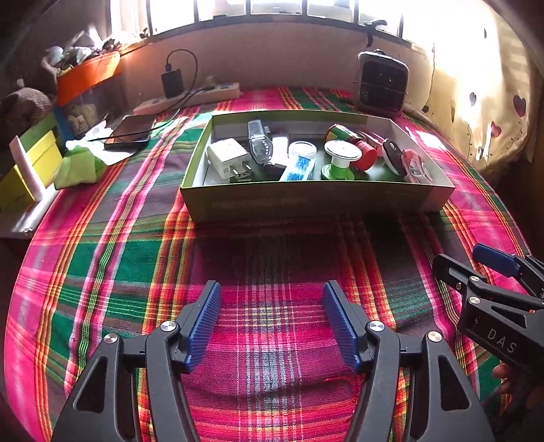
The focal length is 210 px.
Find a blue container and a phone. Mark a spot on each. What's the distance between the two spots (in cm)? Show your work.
Blue container: pixel (298, 170), depth ≈ 17.3 cm
Phone: pixel (129, 133), depth ≈ 25.5 cm
Difference in the image plane ≈ 27.5 cm
Depth difference = 25.5 − 17.3 = 8.2 cm
Total distance = √(difference in the image plane² + depth difference²) = √(27.5² + 8.2²) = 28.7 cm
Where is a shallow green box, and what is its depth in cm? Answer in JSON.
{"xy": [306, 204], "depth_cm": 15.0}
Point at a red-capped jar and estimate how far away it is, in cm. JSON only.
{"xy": [367, 156], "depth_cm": 18.1}
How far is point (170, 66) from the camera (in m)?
0.327
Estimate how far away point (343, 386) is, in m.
0.086
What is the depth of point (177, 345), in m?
0.066
